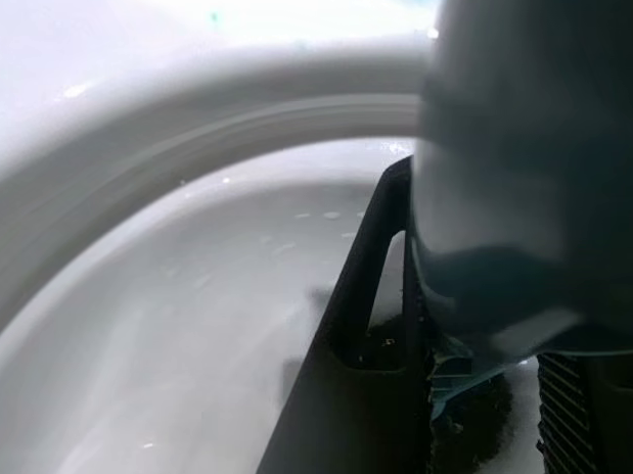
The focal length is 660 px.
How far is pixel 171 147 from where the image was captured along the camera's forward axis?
6.88 inches

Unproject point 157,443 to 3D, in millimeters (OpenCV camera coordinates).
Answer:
(-60, 80, 270)

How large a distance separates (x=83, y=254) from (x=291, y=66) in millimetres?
88

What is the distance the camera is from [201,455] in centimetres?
28.3

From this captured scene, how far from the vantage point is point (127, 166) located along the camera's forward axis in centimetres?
17.3

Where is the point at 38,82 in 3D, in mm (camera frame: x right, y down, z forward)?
(-60, -34, 152)

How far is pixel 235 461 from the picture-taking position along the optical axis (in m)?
0.293

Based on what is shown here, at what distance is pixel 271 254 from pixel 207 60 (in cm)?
10.6

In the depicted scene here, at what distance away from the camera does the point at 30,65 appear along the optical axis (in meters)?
0.152

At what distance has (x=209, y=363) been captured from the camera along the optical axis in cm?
26.8

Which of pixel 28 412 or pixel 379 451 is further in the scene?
pixel 28 412

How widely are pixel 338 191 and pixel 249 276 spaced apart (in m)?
0.052

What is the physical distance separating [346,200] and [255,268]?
0.045 m

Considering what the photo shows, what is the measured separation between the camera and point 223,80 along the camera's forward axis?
154mm

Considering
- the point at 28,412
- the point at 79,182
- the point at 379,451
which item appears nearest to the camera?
the point at 379,451

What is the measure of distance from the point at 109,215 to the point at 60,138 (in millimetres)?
41

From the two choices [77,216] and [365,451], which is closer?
[365,451]

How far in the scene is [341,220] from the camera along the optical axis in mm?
238

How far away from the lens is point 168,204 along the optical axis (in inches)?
8.00

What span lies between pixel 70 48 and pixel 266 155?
65 mm

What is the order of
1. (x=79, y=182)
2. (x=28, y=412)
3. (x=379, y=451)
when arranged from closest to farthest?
(x=379, y=451), (x=79, y=182), (x=28, y=412)

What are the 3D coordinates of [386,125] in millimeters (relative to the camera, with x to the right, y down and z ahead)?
(21, -33, 192)

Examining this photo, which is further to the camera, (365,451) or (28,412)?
(28,412)
